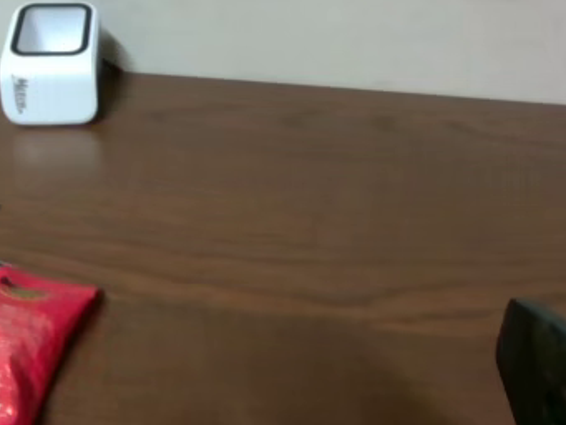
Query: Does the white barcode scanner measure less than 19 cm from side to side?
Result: Yes
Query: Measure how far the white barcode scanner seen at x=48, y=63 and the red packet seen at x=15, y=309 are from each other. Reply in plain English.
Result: Around 26.6 cm, point to point.
